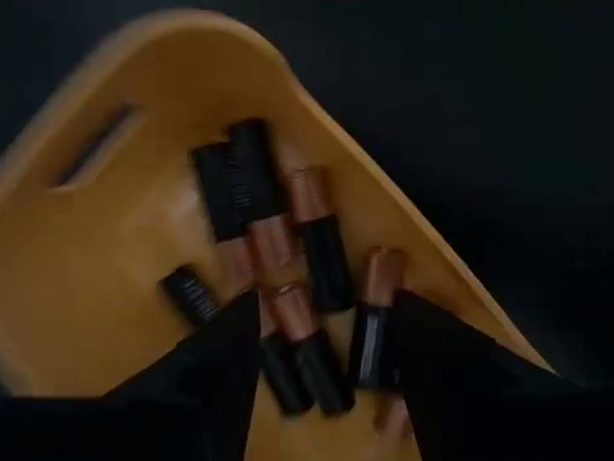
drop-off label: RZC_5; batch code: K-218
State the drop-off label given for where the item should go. The drop-off label is RZC_5.
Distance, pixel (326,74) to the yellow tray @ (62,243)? Roughly 10.1 cm.
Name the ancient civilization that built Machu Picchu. The Inca
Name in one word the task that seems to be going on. Picking
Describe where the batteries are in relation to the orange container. The batteries are inside the orange container.
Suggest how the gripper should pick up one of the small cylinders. Grip gently across its sides
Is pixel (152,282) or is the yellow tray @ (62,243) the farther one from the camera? Pixel (152,282).
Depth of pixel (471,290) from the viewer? Roughly 11.9 cm.
